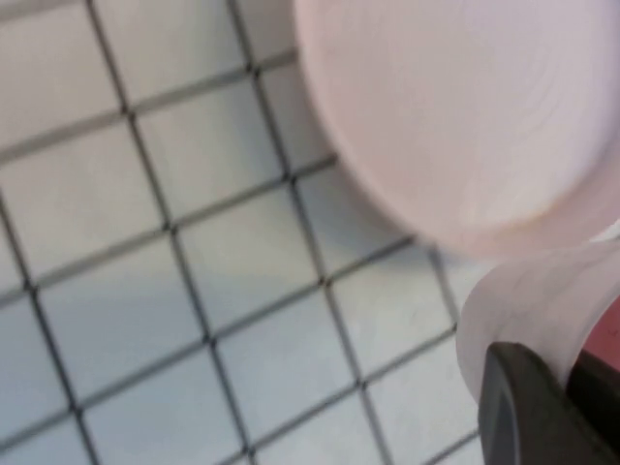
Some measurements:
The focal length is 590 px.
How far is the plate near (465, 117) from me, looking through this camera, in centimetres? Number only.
27.8
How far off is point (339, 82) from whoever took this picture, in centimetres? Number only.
25.6
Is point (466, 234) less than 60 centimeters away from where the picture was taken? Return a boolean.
true
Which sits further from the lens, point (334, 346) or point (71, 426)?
point (334, 346)
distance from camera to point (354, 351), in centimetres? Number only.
25.6
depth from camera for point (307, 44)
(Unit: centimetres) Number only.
24.5
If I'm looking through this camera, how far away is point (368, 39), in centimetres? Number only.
26.2
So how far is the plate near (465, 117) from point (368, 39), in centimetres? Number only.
5.9
